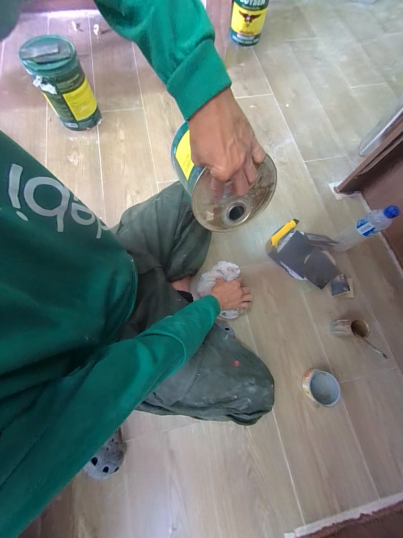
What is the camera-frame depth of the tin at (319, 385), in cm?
54.6
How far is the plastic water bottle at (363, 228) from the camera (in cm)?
61.4
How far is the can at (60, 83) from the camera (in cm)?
73.8
